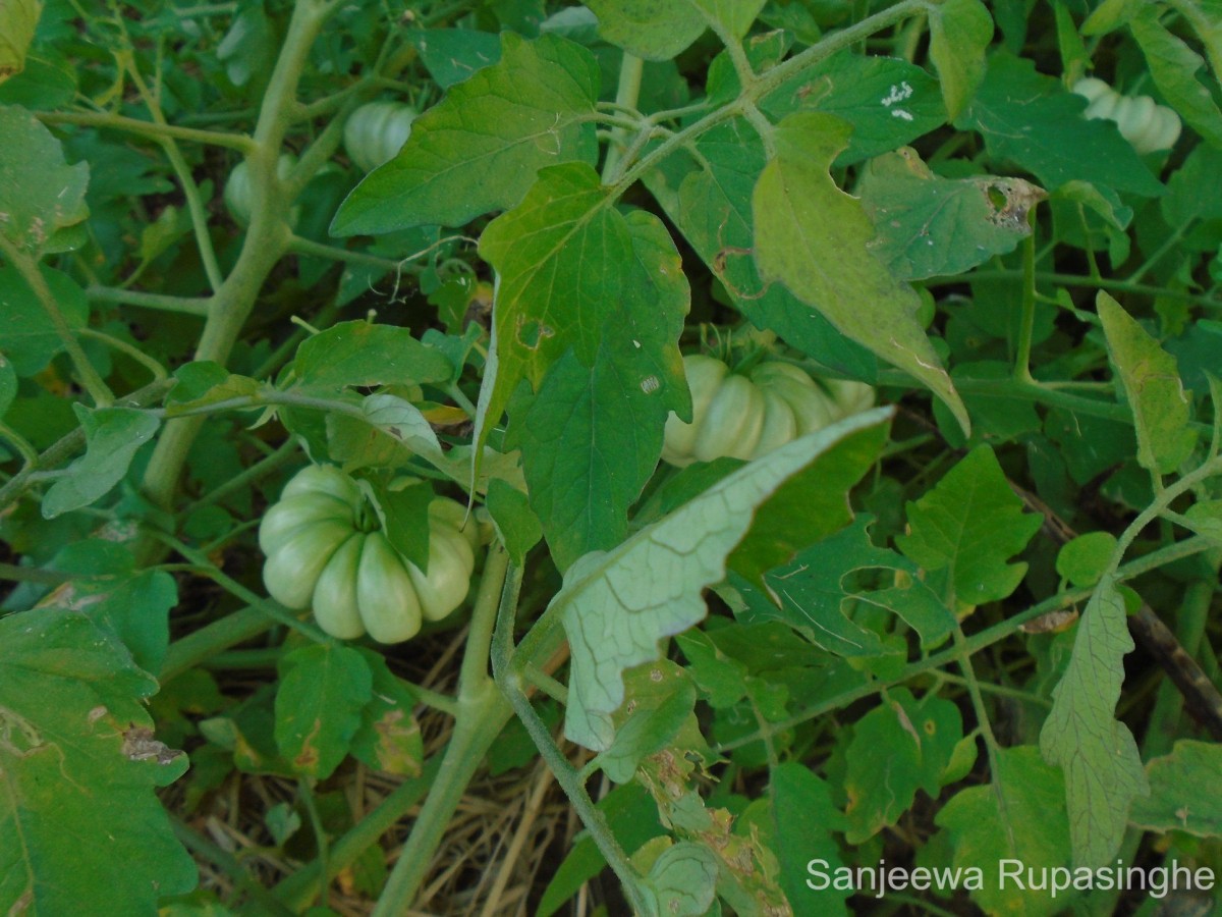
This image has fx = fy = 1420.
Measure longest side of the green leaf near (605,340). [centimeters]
Lengthwise, the green leaf near (605,340) comes in at around 10.9 cm.
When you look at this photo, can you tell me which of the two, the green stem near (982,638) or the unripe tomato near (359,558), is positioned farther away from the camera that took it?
For the green stem near (982,638) versus the unripe tomato near (359,558), the deeper object is the unripe tomato.
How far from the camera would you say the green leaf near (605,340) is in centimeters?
Seen from the camera, the green leaf near (605,340) lies at a depth of 41.5 cm.
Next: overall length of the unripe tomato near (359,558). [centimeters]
Measured along its longest side, the unripe tomato near (359,558) is about 8.2 cm.
